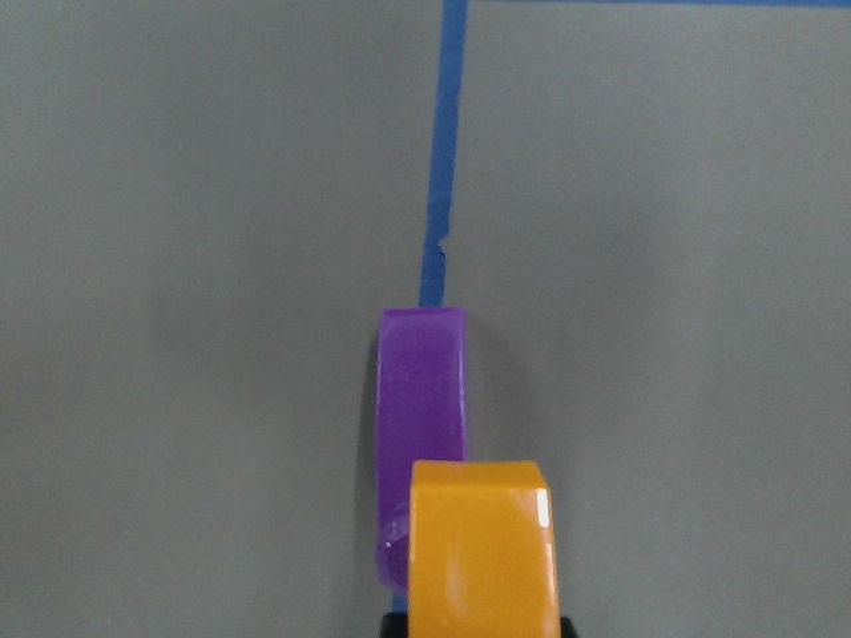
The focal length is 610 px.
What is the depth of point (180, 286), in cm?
25.6
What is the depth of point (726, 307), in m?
0.232
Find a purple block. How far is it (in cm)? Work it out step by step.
Position in the image: (420, 424)
Endpoints: (376, 451), (466, 451)
Apparent span = 466 - 376 = 90 px
Real span ≈ 3.1 cm
Distance from the camera = focal length * real span / apparent span = 610 * 3.1 / 90 = 21.0 cm
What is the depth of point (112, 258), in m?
0.260
